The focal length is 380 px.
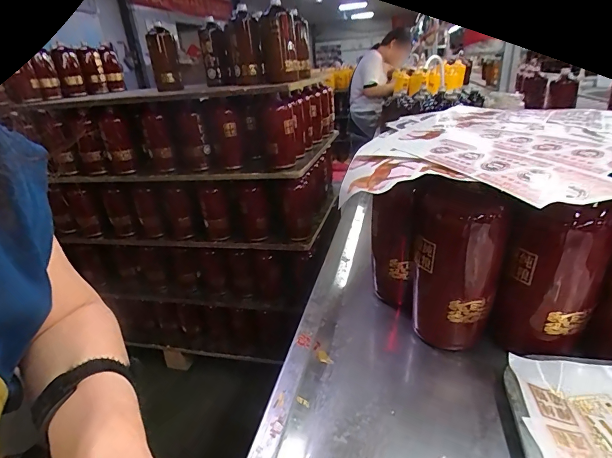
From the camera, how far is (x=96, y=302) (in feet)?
1.108

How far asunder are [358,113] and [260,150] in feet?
5.164

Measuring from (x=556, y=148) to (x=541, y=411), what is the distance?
23.2cm

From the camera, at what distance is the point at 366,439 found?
0.310m

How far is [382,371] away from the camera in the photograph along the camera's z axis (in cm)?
37.7

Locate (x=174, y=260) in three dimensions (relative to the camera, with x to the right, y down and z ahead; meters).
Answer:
(-0.441, 0.104, 1.255)

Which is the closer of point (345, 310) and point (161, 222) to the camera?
point (345, 310)

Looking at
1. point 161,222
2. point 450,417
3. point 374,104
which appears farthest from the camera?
point 374,104

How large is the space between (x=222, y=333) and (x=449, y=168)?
1.106 m

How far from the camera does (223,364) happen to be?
4.114ft

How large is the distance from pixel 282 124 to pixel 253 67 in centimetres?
16.9

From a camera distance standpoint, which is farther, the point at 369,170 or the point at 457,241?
the point at 457,241

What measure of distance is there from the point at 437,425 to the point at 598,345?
7.34 inches

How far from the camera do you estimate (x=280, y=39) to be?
93.0 cm

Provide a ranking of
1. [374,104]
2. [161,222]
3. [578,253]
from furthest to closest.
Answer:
[374,104] > [161,222] > [578,253]

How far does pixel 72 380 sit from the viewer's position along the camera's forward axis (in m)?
0.236

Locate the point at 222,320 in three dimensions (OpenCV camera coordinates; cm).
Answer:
(-28.6, 31.4, 127.8)

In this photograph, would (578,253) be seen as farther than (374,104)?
No

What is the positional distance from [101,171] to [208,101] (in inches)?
15.95

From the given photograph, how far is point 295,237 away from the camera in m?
1.020

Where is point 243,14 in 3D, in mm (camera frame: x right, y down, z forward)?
(-156, -539, 941)

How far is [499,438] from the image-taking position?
0.306 metres

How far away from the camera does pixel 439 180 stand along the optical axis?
342 mm
